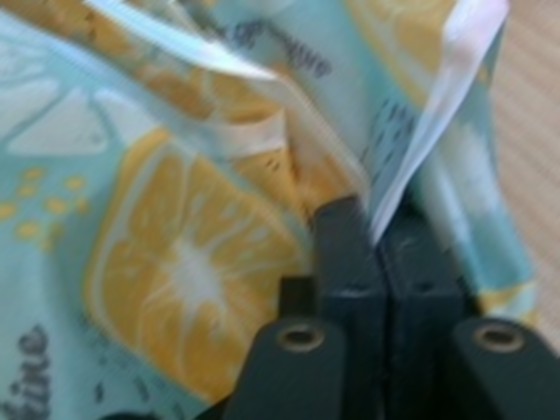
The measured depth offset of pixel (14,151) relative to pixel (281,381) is 30 mm.
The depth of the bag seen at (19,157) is 93 mm.
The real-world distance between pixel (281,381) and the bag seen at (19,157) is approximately 58 mm.
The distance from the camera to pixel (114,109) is 97 mm.
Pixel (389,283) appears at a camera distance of 82 mm.
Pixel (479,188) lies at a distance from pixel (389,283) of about 24 mm.
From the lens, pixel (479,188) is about 92 mm away.
